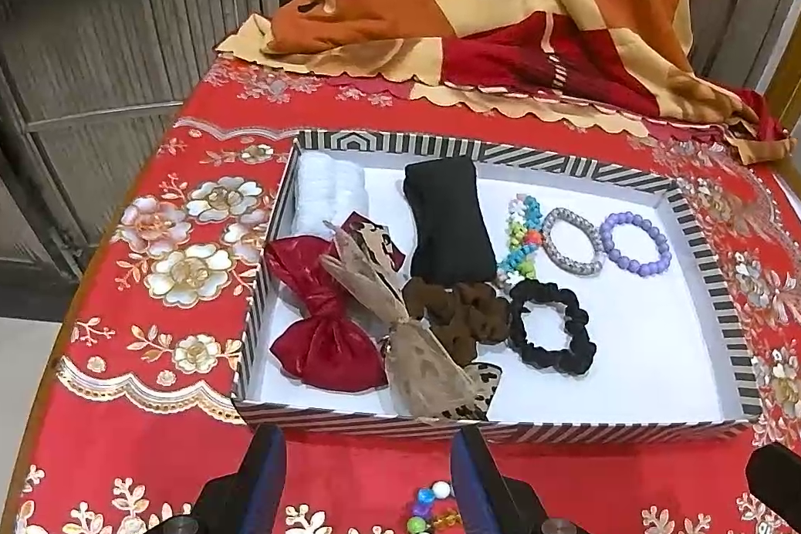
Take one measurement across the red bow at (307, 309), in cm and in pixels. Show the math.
Physical span ≈ 9.8 cm
Opposite edges: (277, 239), (342, 392)
Apparent span = √((342 - 277)² + (392 - 239)²) = 166 px
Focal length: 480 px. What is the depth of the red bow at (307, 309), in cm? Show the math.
Distance = focal length · physical span / apparent span = 480 · 9.8 / 166 = 28.3 cm
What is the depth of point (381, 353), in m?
0.272
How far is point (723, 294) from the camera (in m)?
0.283
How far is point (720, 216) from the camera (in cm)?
38.0
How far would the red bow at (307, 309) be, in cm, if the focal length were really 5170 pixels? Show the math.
Distance = focal length · physical span / apparent span = 5170 · 9.8 / 166 = 305.2 cm
